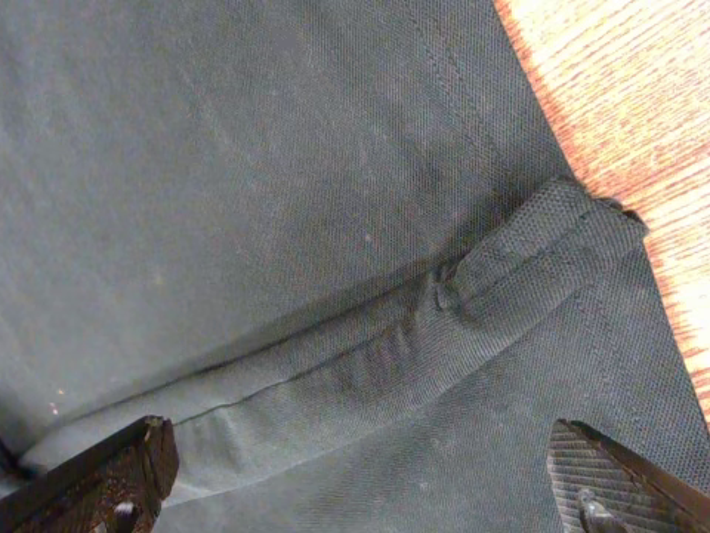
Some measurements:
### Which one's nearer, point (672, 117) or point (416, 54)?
Closer: point (672, 117)

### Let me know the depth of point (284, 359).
18.9 cm from the camera.

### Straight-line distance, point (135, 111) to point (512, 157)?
Around 14.3 cm.

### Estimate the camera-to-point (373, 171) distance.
Maybe 15.1 cm.

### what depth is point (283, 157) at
Its depth is about 16.4 cm.

